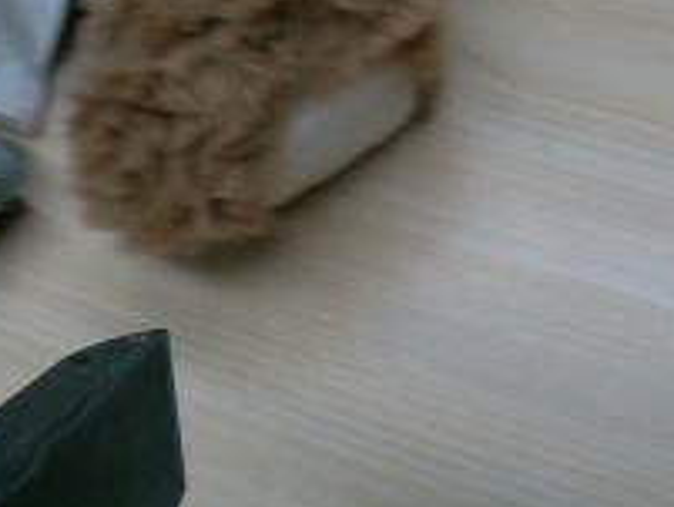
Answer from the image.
[request] How far does the camera sit from point <672, 428>?
A. 5.1 inches
B. 1.4 inches
C. 2.7 inches
[reply] A
[request] Work out how far point <645, 404> is from the camera's viewpoint.
A. 20.2 inches
B. 5.2 inches
C. 8.2 inches
D. 12.9 inches
[reply] B
[request] What is the Euclidean distance between point <310, 381> and point <62, 52>?
A. 2.6 inches
B. 0.7 inches
C. 5.0 inches
D. 1.4 inches
[reply] C
